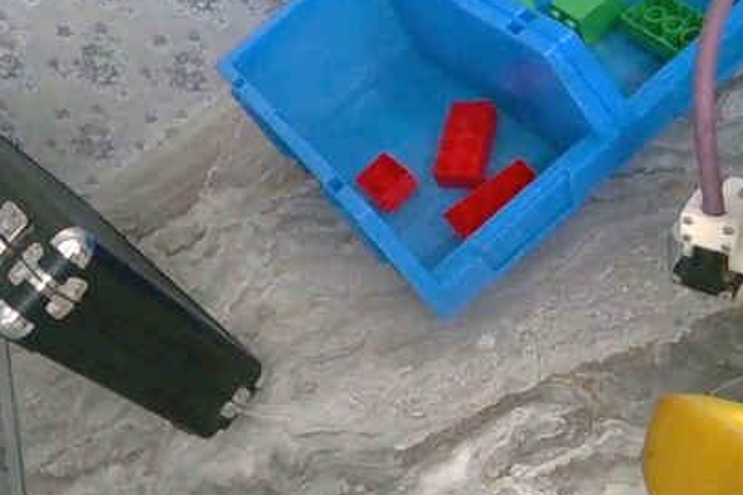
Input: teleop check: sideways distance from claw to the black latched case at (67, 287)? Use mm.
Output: 105 left
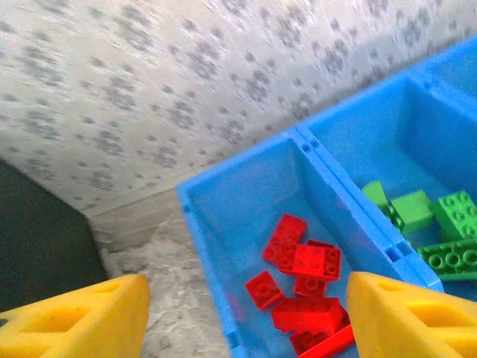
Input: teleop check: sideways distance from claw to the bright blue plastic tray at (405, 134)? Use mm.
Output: 205 right
